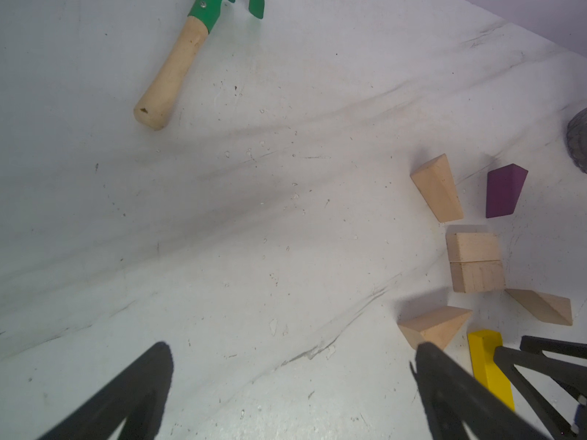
**Question:** Is the spot at (561, 345) nearer to the camera than the spot at (50, 101), or the other way round?
**Answer:** The spot at (50, 101).

**Question:** i need the depth for the spot at (291, 157)
**Answer:** Approx. 234 millimeters.

**Question:** Tell me the distance from the viewpoint to the spot at (352, 326).
**Answer:** Approx. 224 millimeters.

**Question:** For this image, is the spot at (47, 145) less than 100 millimeters away from the camera?
**Answer:** Nope.

**Question:** Estimate how far the spot at (91, 179) lies from the spot at (47, 145) in the physical scene.
**Answer:** Approx. 36 millimeters.

**Question:** Need depth of the spot at (91, 179) from the camera.
**Answer:** Approx. 186 millimeters.

**Question:** The spot at (561, 345) and the spot at (291, 157): distance?
**Answer:** Approx. 303 millimeters.

